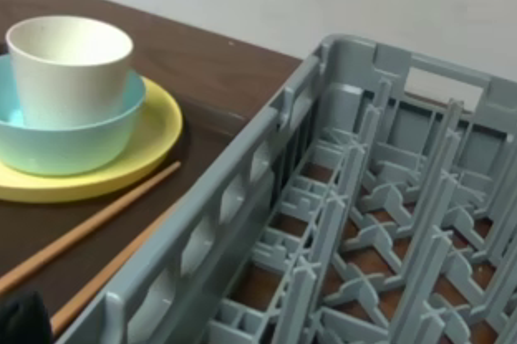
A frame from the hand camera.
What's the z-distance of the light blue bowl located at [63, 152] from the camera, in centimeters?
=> 35
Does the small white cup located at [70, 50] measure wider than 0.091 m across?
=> no
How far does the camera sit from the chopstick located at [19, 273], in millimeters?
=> 290
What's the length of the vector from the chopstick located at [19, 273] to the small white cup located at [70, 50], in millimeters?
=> 156
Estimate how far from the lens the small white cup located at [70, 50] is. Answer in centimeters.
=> 37
